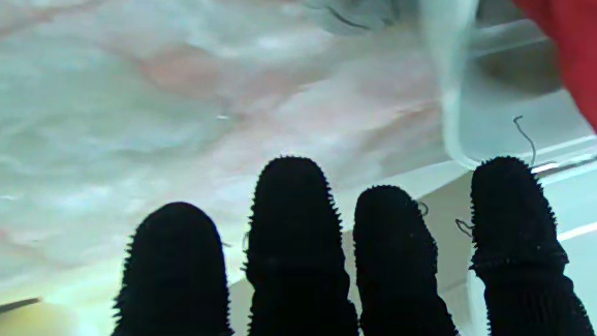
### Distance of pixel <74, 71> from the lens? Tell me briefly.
Pixel <74, 71> has a depth from the camera of 0.22 metres.

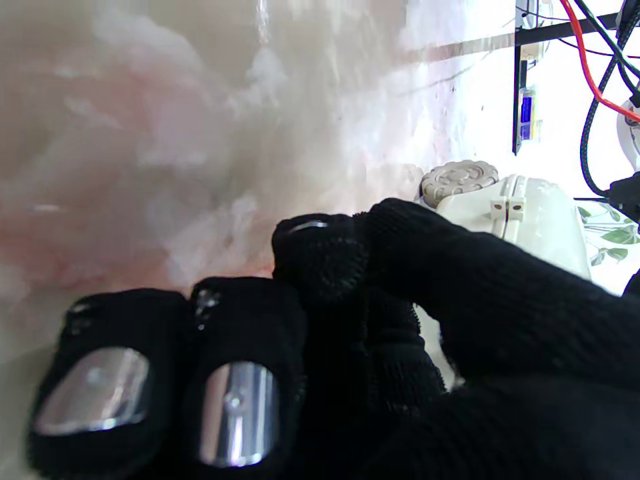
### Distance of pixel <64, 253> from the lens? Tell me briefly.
Pixel <64, 253> has a depth from the camera of 0.08 metres.

